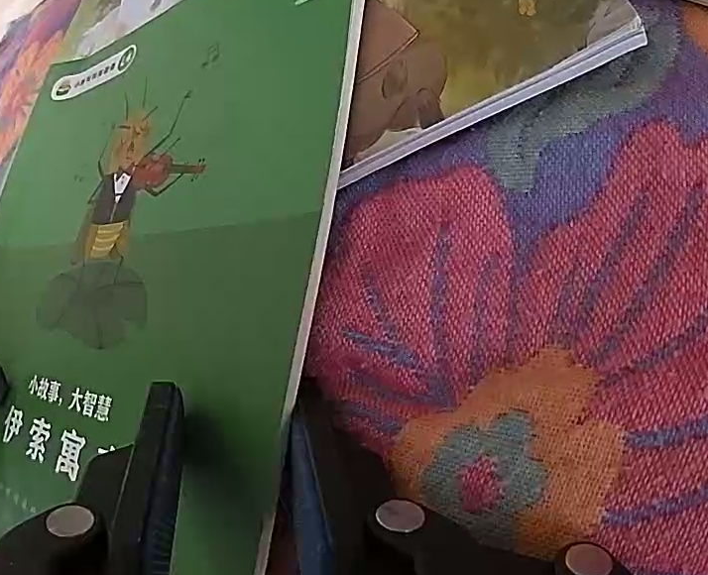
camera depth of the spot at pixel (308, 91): 0.13 metres.
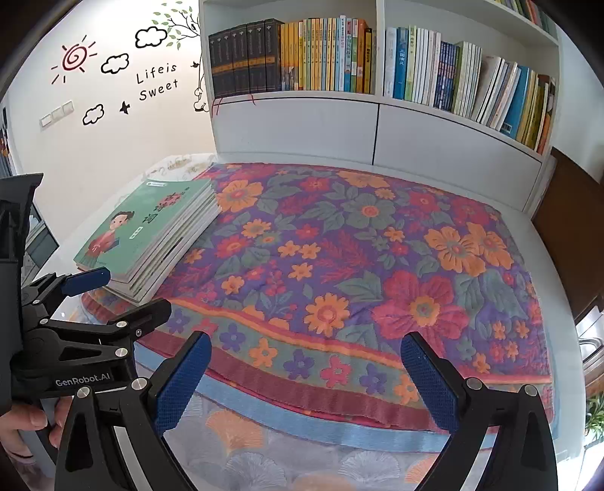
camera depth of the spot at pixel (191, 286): 0.27 metres.
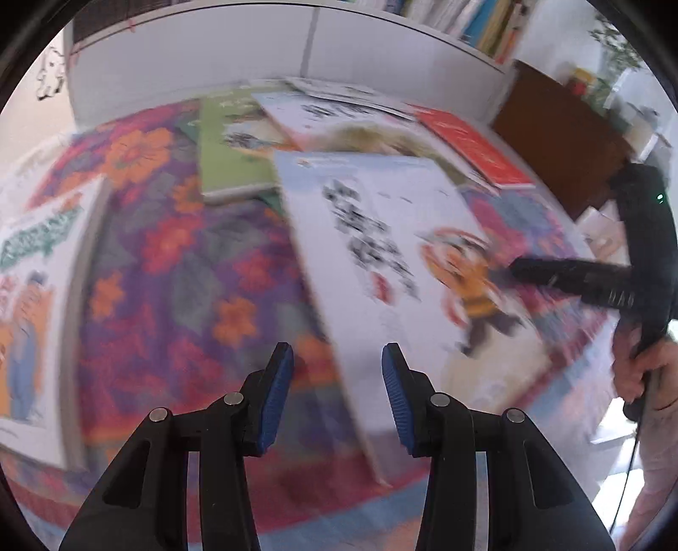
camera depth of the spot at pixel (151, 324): 0.12 metres.
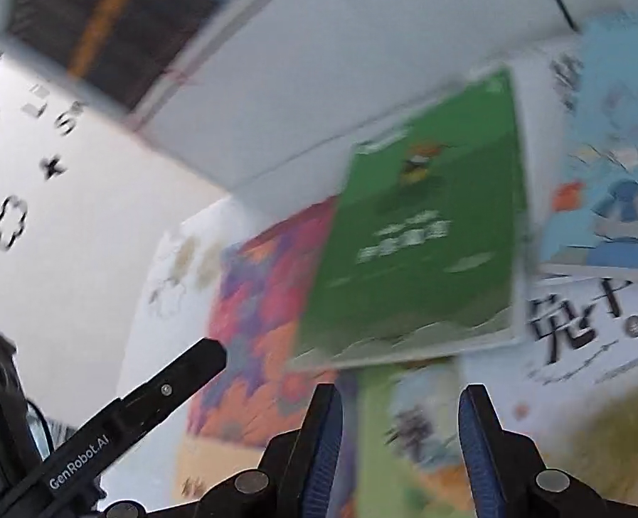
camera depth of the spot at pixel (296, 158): 0.53 metres.
